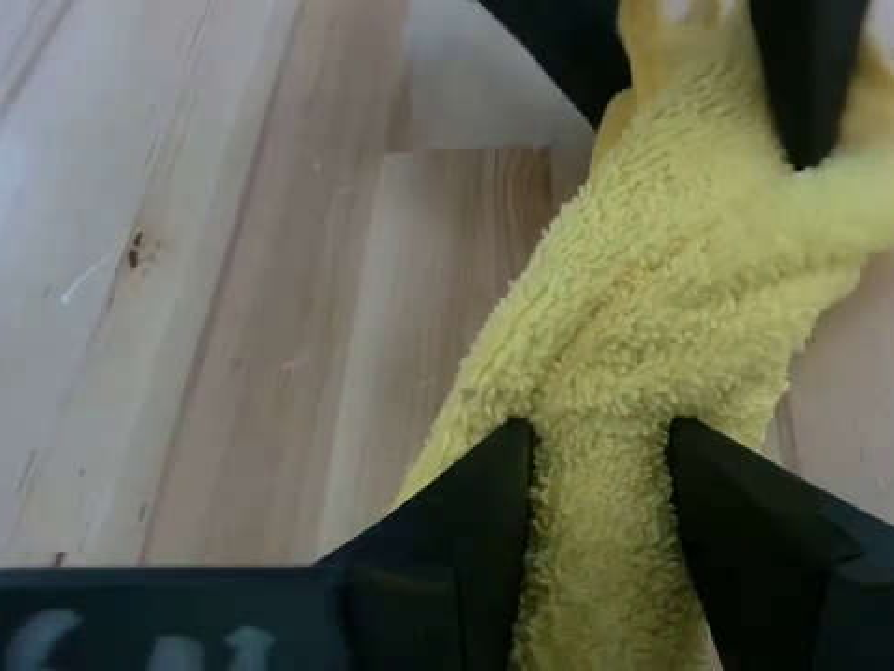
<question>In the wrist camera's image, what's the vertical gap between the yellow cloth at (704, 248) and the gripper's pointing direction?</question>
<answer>Offset is 4 cm up.</answer>
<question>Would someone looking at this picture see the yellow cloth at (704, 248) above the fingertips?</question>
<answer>Yes.</answer>
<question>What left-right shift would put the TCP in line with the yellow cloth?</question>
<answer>2 cm to the right or so.</answer>
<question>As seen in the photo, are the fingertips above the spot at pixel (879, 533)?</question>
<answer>Yes.</answer>
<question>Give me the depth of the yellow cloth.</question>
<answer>Maybe 10 cm.</answer>
